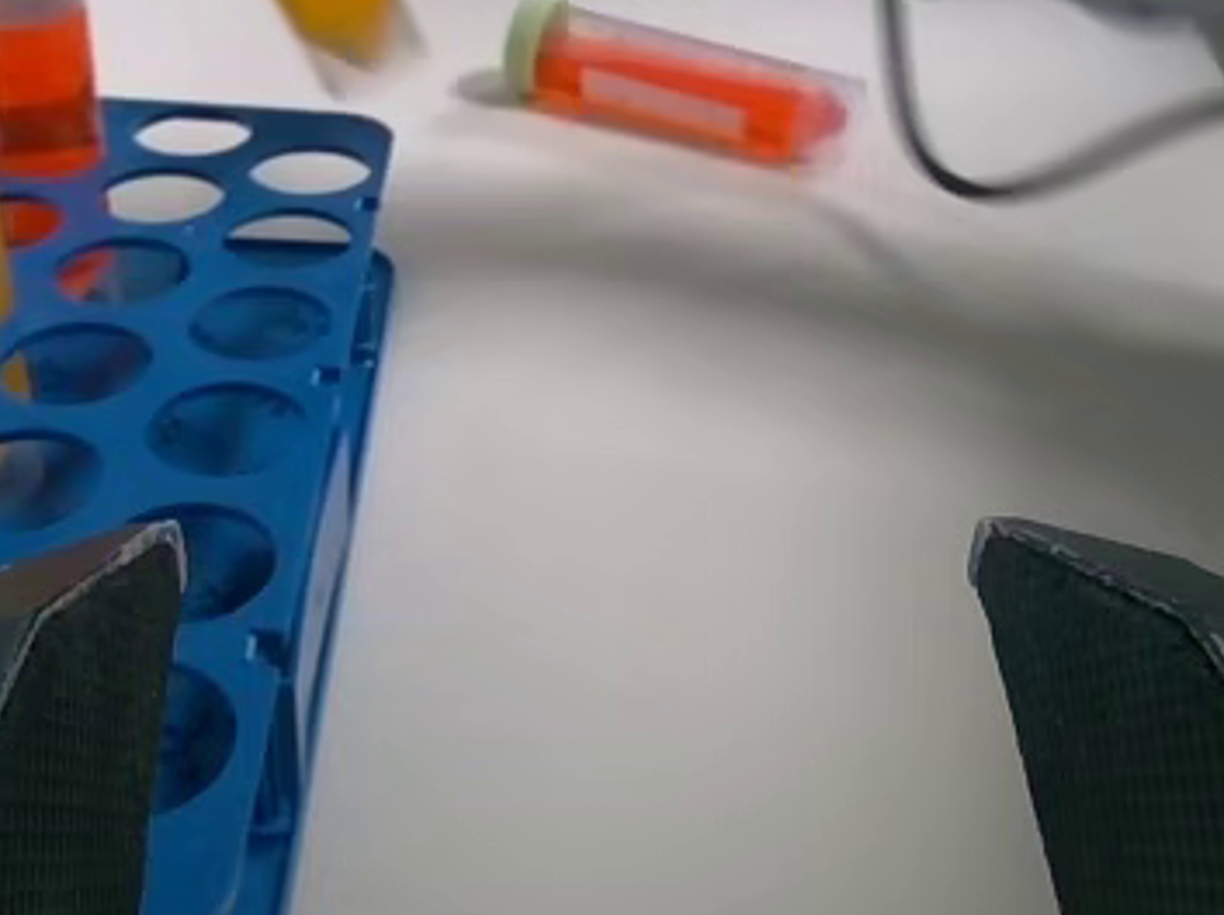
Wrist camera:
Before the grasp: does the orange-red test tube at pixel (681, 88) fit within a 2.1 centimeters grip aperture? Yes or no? No.
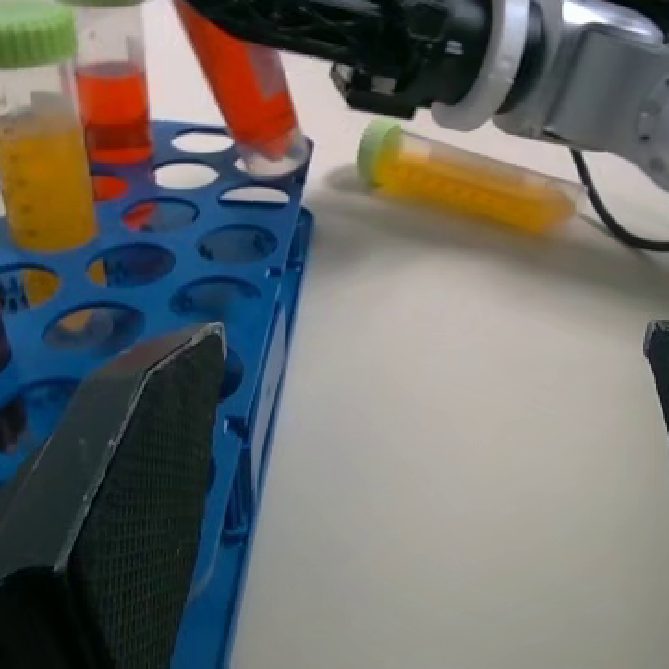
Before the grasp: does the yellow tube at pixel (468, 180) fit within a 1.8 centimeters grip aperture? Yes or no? No.
